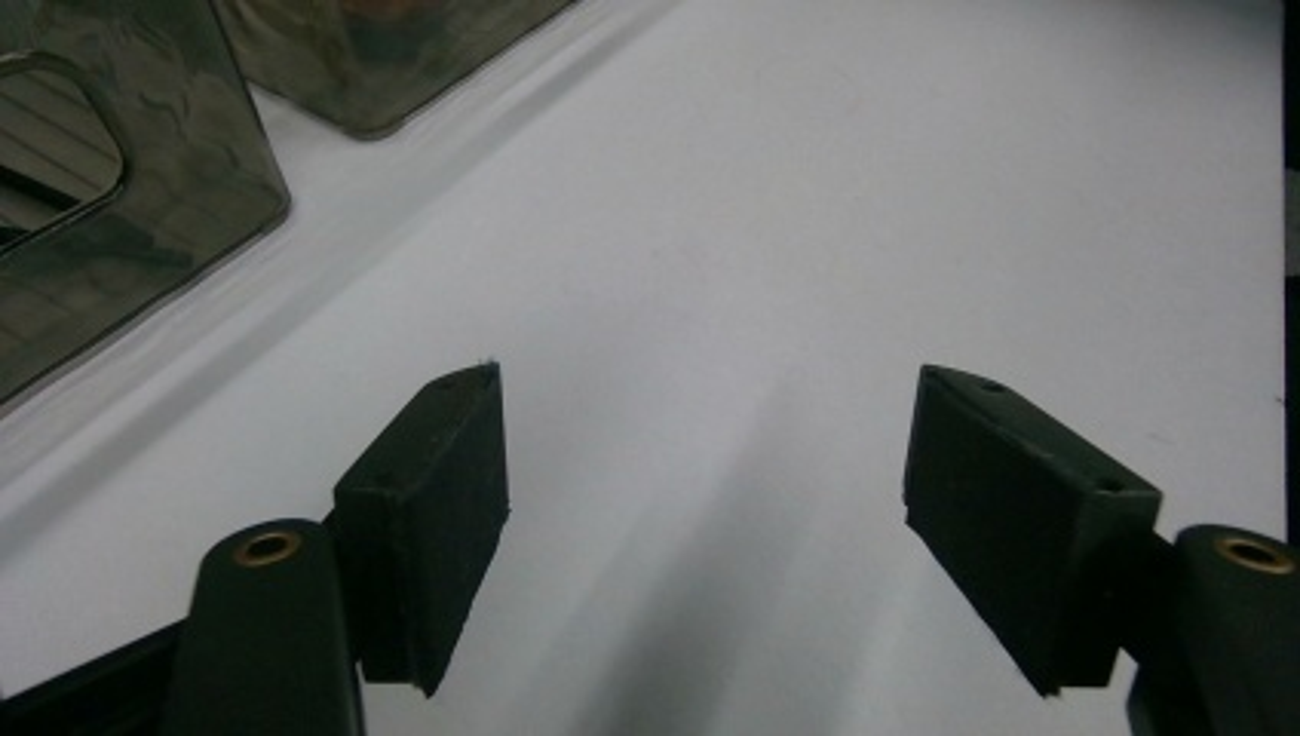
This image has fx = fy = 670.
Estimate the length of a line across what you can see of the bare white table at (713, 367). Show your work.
True size ≈ 31.8 cm
Opposite edges: (84, 367), (1280, 367)
Size in the image = 1280 - 84 = 1196 px
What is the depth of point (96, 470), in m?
0.142
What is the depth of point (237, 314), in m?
0.168
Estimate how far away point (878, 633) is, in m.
0.138
